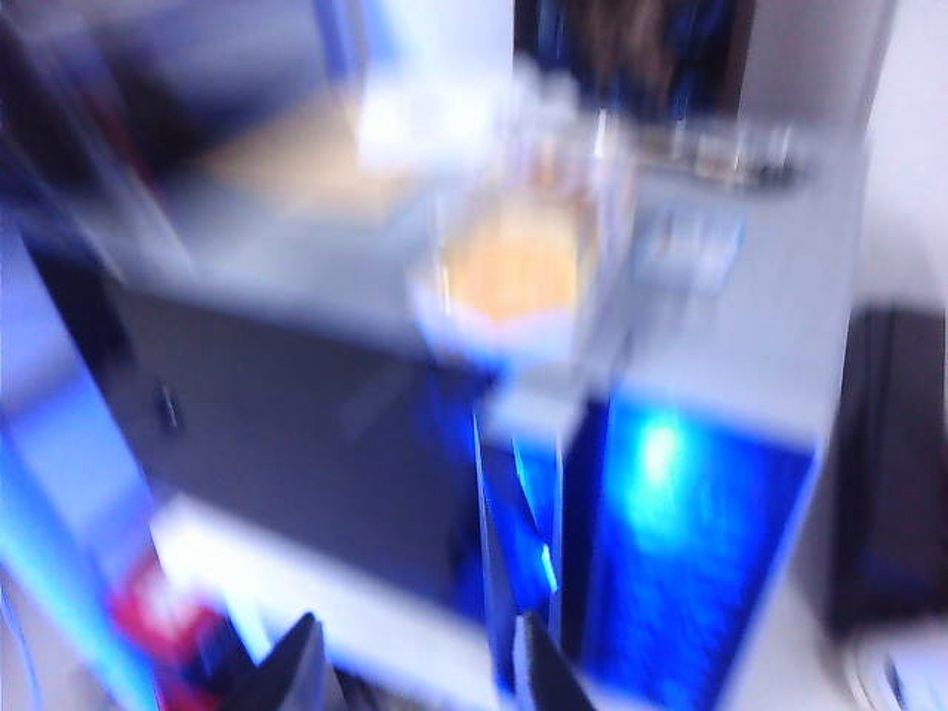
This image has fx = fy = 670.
jaw tip to the box near 511,273 distance - 18.2 cm.
